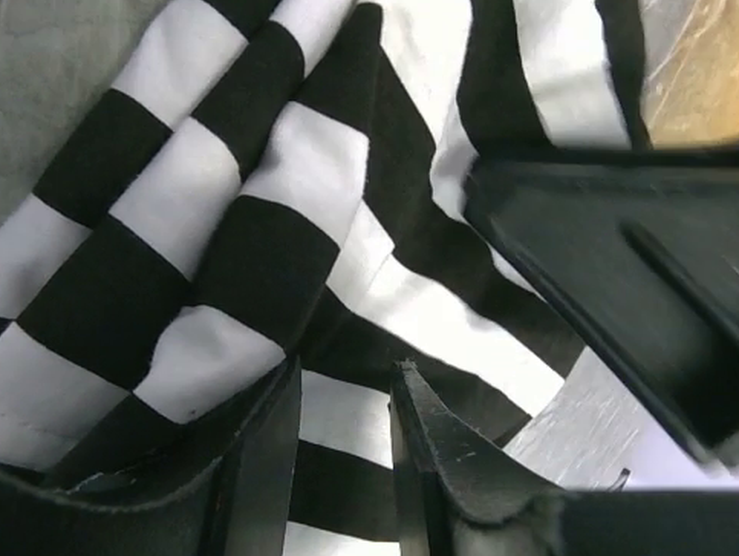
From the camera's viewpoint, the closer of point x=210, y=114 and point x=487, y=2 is point x=210, y=114.
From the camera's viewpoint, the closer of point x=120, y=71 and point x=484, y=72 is point x=120, y=71.
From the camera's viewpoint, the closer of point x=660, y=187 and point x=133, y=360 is point x=133, y=360.
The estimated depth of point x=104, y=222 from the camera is 9.4 centimetres.
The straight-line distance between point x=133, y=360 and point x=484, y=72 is 11.1 centimetres.
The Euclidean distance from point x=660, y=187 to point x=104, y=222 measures 10.9 centimetres.
